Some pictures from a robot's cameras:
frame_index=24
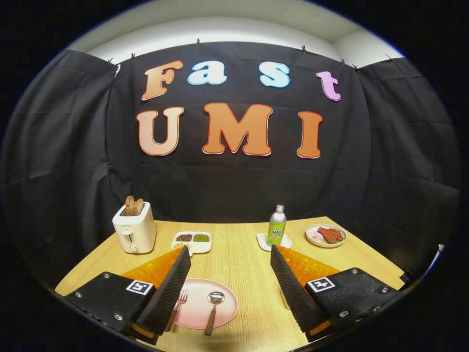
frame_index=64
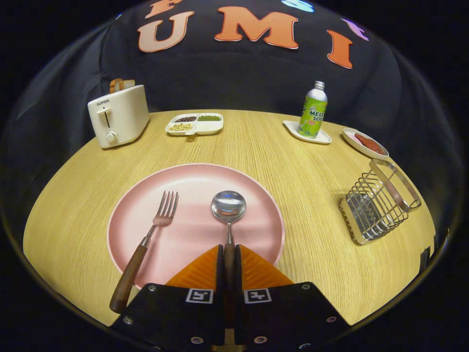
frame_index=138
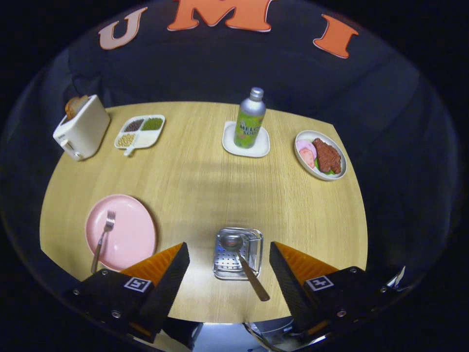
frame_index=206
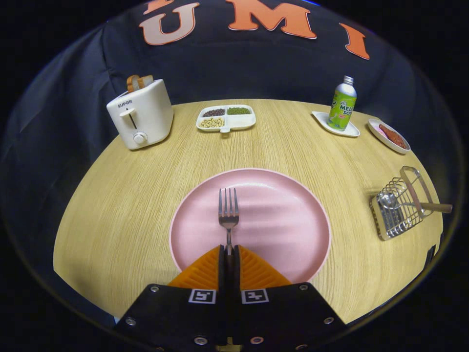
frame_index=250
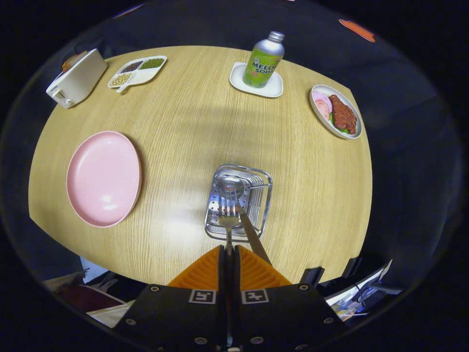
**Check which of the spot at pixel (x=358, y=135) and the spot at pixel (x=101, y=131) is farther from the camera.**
That would be the spot at pixel (x=358, y=135).

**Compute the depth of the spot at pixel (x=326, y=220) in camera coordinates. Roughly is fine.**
0.29 meters.

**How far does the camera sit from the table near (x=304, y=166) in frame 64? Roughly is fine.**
0.30 meters from the camera.

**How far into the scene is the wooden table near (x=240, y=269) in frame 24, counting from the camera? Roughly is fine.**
Depth: 0.43 meters.

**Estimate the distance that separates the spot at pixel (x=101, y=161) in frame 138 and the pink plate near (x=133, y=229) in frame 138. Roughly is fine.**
I get 0.28 meters.

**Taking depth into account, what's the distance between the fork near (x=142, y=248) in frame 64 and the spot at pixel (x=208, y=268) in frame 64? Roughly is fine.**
That's roughly 0.08 meters.

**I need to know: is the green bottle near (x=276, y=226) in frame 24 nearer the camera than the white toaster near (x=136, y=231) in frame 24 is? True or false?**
False

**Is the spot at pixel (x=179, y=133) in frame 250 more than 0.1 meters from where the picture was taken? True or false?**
True

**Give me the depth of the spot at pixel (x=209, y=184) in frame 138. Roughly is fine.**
It's roughly 0.37 meters from the lens.

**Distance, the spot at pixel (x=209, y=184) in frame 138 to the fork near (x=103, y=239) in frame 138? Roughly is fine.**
Somewhere around 0.31 meters.

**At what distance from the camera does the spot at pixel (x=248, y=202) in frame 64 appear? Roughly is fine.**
Around 0.21 meters.

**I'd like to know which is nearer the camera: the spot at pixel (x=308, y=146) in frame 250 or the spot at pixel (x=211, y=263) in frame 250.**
The spot at pixel (x=211, y=263) in frame 250.

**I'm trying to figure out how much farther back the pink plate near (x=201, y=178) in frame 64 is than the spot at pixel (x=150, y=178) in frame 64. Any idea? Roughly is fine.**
Depth difference is 0.03 meters.

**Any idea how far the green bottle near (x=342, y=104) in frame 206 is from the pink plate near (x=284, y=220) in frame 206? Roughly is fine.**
Close to 0.36 meters.

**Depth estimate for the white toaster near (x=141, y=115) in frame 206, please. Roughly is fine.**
About 0.29 meters from the camera.

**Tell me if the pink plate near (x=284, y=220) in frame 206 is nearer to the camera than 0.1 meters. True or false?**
False

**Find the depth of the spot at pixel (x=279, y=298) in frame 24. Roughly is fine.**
It's about 0.28 meters away.

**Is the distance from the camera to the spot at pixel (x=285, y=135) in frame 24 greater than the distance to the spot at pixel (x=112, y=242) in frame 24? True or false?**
True

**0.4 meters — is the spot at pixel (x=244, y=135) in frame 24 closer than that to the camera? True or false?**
False

